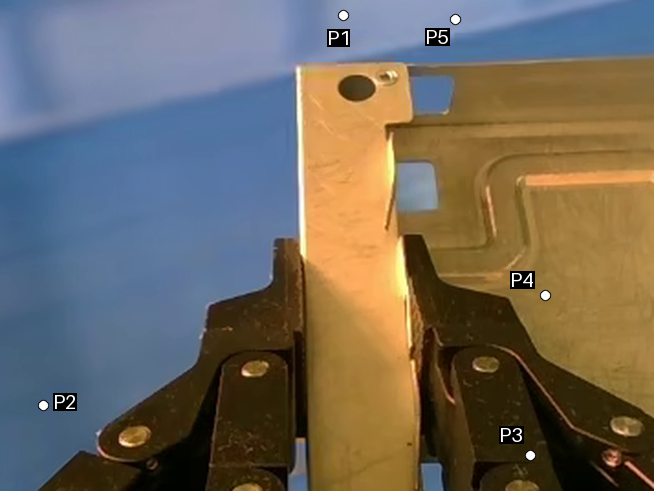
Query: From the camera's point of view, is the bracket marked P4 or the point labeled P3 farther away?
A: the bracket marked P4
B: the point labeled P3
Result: A
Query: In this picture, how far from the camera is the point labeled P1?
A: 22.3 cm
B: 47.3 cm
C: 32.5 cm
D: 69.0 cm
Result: C
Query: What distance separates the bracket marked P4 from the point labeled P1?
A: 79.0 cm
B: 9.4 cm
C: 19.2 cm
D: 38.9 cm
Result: C
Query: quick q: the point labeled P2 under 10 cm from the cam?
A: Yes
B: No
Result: B
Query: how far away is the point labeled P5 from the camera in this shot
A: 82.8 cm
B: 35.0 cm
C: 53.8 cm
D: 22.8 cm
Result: B
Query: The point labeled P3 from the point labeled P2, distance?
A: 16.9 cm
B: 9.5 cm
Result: A
